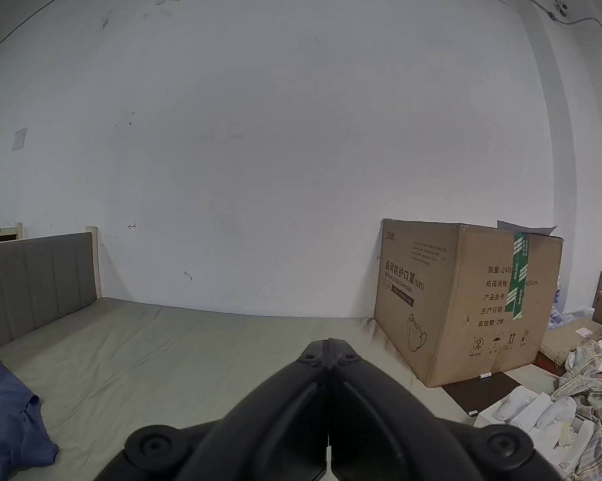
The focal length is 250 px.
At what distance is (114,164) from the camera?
108.4 centimetres

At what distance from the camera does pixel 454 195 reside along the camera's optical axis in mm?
1151

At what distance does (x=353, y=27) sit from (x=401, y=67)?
366 millimetres

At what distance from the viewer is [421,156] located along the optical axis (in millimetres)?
1132

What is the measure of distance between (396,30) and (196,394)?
74.59 inches

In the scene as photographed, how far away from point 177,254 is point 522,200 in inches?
78.90

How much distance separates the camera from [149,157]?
1095mm

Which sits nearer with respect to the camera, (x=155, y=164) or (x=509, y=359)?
(x=509, y=359)

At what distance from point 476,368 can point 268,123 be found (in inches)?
51.27

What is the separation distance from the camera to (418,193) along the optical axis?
3.776ft

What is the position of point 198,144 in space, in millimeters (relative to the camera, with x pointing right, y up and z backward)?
(-503, 461, -1102)

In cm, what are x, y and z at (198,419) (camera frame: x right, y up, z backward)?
(-24.9, -41.4, -46.4)

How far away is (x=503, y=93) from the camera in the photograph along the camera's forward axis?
3.522 feet

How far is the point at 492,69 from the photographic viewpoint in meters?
1.053

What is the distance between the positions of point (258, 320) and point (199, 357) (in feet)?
1.278

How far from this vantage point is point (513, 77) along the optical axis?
3.451 ft

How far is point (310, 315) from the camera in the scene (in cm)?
119.2

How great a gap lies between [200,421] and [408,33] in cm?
194.2

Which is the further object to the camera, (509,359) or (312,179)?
(312,179)

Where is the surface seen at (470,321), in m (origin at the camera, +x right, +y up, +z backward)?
(0.479, -0.235, -0.585)
